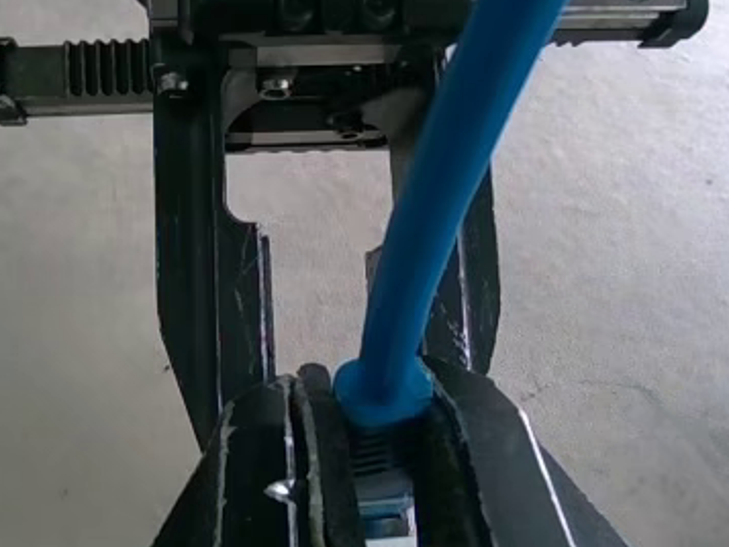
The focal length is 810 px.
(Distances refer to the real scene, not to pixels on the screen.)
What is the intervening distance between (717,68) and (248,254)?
0.148m

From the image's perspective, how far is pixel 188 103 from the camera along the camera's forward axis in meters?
0.115

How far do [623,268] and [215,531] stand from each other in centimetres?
13.0

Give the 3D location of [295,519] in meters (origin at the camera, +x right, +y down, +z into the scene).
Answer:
(-0.006, 0.020, 0.064)

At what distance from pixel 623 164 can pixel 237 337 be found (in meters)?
0.113

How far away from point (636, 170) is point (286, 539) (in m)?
0.149

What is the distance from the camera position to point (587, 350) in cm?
16.1

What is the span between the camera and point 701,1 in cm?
12.9

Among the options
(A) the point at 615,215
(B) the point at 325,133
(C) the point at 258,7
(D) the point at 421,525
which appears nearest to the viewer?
(D) the point at 421,525

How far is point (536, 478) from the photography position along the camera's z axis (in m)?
0.070

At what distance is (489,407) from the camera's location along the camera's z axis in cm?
7.8

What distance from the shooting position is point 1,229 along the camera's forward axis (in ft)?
0.509

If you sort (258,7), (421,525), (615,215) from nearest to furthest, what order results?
(421,525) → (258,7) → (615,215)

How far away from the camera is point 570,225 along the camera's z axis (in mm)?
177

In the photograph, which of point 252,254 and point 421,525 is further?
point 252,254

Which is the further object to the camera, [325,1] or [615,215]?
[615,215]

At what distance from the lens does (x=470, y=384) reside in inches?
3.27

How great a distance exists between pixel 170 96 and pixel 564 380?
90 millimetres

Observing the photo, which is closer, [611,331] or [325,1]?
[325,1]

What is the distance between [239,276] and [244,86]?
29 millimetres

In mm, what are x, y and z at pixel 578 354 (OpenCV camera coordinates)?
(41, 16, 160)

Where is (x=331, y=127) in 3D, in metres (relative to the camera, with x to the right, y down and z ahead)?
(-0.006, -0.025, 0.140)

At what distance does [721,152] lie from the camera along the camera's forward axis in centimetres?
19.6
